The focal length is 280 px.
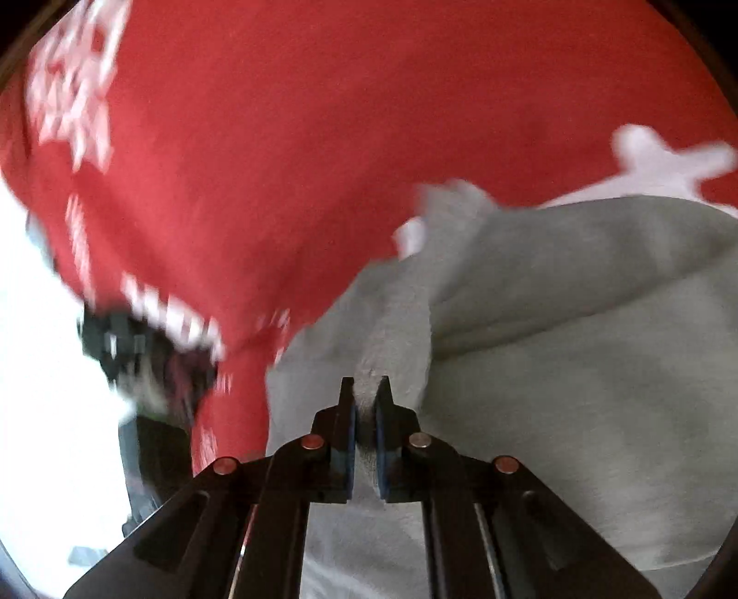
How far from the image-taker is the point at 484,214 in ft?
0.57

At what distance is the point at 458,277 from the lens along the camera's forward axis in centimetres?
18.8

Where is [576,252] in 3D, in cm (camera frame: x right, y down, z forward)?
(13.9, -3.9, 14.3)

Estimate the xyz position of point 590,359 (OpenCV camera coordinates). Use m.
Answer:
(0.136, 0.027, 0.127)

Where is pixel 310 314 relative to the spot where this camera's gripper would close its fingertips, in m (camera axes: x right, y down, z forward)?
(-0.066, -0.035, 0.229)

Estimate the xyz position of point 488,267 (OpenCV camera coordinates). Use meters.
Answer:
(0.087, -0.031, 0.181)

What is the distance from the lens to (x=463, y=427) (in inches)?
6.41

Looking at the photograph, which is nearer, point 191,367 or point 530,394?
point 530,394

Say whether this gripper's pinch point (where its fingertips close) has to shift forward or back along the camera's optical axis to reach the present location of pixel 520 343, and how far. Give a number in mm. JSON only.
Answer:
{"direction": "forward", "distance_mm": 35}

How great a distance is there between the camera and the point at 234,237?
0.754 feet

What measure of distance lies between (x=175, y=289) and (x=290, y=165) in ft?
0.92

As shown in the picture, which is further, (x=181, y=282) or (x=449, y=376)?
(x=181, y=282)

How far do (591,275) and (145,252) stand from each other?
44.1 cm

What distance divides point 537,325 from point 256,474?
175mm

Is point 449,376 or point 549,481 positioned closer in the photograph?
point 549,481

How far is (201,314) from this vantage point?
1.283 ft

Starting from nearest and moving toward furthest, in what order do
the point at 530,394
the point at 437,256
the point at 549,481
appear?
the point at 549,481 → the point at 530,394 → the point at 437,256

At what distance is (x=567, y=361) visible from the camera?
0.14 m

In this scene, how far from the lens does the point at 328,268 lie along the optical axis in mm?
270

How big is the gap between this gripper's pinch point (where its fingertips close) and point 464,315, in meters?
0.10

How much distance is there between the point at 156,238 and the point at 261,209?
0.16 m

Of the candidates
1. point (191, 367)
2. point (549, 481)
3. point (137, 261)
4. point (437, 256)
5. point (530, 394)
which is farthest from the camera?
point (191, 367)

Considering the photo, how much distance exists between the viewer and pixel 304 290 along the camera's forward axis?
311 mm

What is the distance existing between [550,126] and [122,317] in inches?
31.87

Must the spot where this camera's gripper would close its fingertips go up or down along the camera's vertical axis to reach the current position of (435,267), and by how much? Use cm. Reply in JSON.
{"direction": "up", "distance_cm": 6.7}

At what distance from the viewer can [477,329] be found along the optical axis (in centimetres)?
18.6

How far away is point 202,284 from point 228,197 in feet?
0.51
